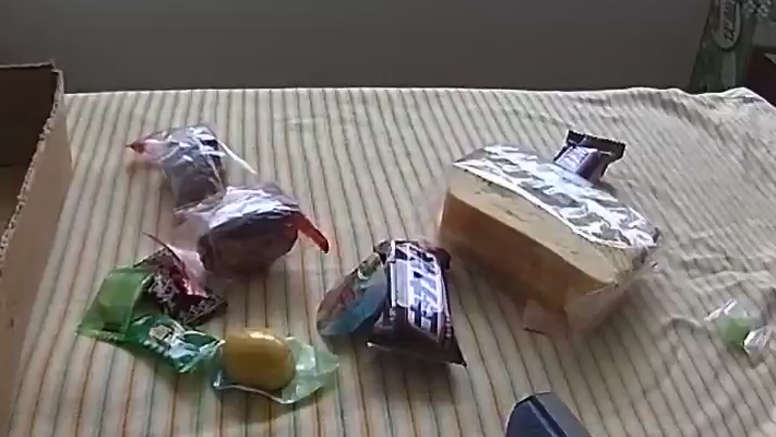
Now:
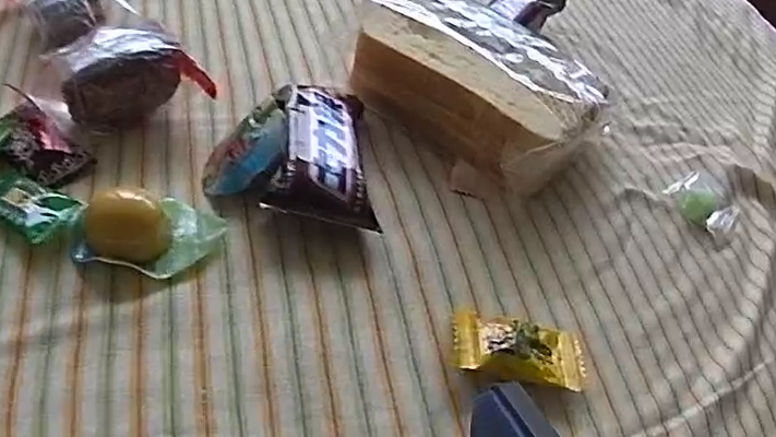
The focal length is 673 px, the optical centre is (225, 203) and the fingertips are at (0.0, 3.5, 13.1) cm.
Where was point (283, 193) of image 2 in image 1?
[386, 335]
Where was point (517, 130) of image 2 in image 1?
[579, 276]
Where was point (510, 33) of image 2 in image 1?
[573, 188]
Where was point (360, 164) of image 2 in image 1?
[448, 308]
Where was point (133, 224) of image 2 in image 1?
[264, 360]
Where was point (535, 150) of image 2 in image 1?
[593, 292]
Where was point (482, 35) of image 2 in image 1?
[550, 193]
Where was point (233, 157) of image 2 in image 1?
[344, 304]
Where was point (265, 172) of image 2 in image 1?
[371, 317]
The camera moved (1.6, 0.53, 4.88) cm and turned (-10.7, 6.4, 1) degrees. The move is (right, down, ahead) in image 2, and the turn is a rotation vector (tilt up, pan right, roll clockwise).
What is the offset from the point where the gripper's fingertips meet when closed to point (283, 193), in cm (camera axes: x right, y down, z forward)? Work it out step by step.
In image 1: (386, 335)
Lens distortion: too large to triangulate
Depth ≈ 22.1 cm
Right of the camera = (x - centre x) · depth / focal length = (283 - 225) · 22.1 / 673 = 1.9 cm
Down from the camera = (y - centre y) · depth / focal length = (193 - 203) · 22.1 / 673 = -0.3 cm
Offset = (right, down, depth) - fingertips = (1.9, -0.3, 22.1) - (0.0, 3.5, 13.1) = (1.9, -3.8, 9.0) cm
Would the fingertips close on that exact spot? no
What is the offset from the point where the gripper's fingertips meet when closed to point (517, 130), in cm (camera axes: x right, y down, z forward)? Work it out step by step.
In image 1: (579, 276)
Lens distortion: too large to triangulate
Depth ≈ 23.0 cm
Right of the camera ≈ 10.7 cm
Down from the camera ≈ -2.7 cm
Offset = (right, down, depth) - fingertips = (10.7, -2.7, 23.0) - (0.0, 3.5, 13.1) = (10.7, -6.2, 9.9) cm
Would the fingertips close on that exact spot? no
